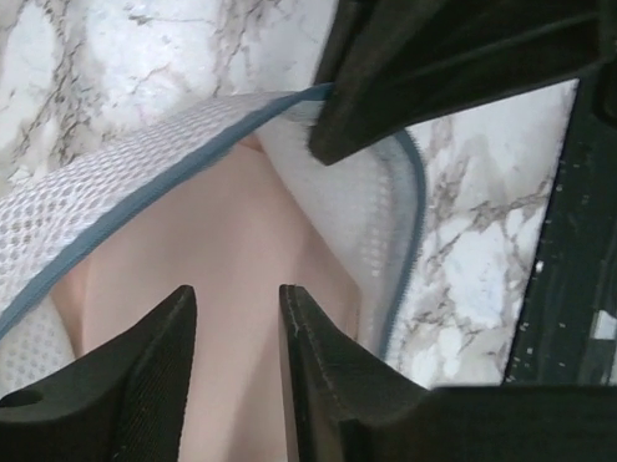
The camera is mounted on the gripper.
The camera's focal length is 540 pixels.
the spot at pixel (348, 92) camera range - 5.5 inches.
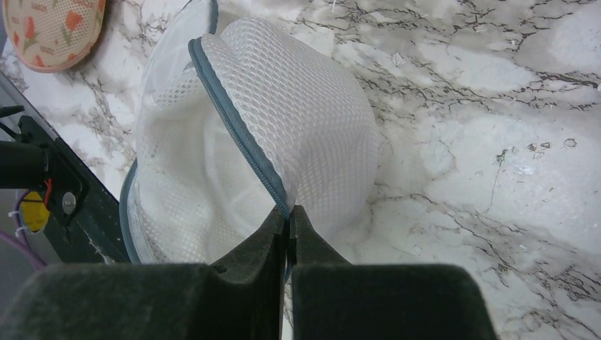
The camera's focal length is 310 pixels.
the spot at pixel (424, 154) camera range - 8.6 inches.
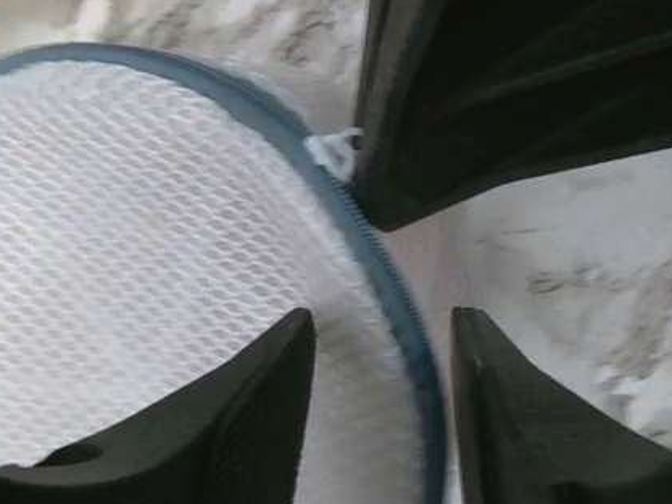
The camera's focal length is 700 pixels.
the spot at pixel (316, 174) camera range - 5.2 inches.
